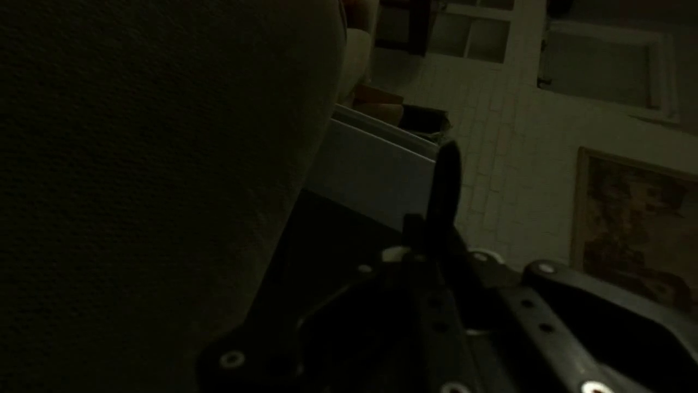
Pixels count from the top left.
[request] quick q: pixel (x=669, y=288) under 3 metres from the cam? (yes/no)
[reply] Yes
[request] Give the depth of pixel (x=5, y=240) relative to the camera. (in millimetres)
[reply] 151
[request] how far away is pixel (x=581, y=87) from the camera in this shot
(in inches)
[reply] 96.6
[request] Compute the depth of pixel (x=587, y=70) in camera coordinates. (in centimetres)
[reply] 251.3
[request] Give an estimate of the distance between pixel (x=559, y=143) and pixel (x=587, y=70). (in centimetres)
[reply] 80.7
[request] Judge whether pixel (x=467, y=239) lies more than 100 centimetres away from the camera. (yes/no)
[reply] Yes
